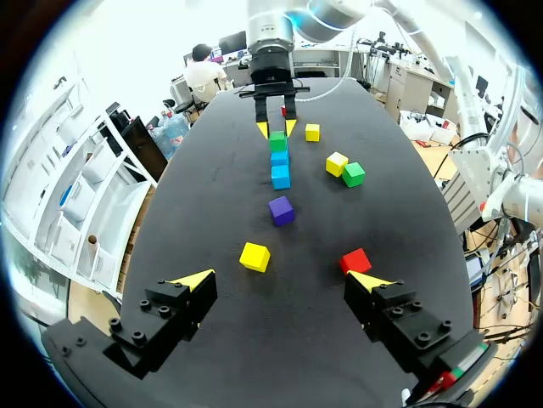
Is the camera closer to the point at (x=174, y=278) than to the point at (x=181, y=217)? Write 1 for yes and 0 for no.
1
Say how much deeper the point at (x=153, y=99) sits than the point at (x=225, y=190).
Depth-wise, the point at (x=153, y=99) exceeds the point at (x=225, y=190) by 1.33 meters.
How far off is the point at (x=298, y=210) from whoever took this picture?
The picture puts the point at (x=298, y=210) at a depth of 0.30 meters.
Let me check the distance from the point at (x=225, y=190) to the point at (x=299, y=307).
Measured point to point, the point at (x=225, y=190) and the point at (x=299, y=307) are 0.25 meters apart.
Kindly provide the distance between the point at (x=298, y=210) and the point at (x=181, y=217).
The segment joining the point at (x=298, y=210) and the point at (x=181, y=217) has a length of 0.23 meters.
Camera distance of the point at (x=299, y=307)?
The distance from the camera to the point at (x=299, y=307) comes out to 0.21 meters.
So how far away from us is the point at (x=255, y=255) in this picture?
From where the picture was taken, the point at (x=255, y=255) is about 0.23 meters away.
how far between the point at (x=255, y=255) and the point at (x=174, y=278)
The straight-line distance between the point at (x=255, y=255) and the point at (x=174, y=278) is 0.16 meters.
